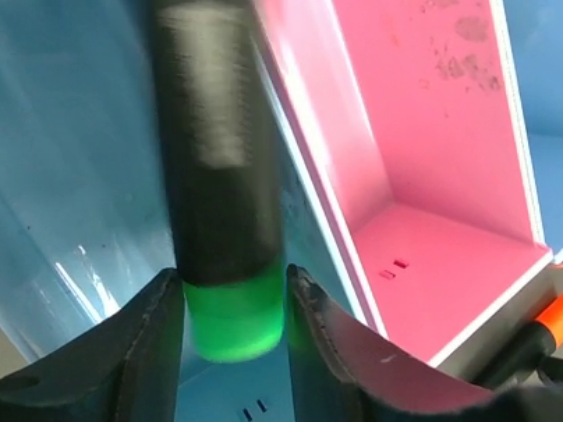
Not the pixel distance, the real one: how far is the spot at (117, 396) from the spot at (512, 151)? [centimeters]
15.6 centimeters.

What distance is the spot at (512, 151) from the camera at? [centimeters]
18.5 centimeters.

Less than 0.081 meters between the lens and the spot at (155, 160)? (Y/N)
N.

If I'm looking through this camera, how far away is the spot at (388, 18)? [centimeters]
19.3 centimeters.

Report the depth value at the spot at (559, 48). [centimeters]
23.5 centimeters.

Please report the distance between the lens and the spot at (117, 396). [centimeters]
7.2 centimeters.

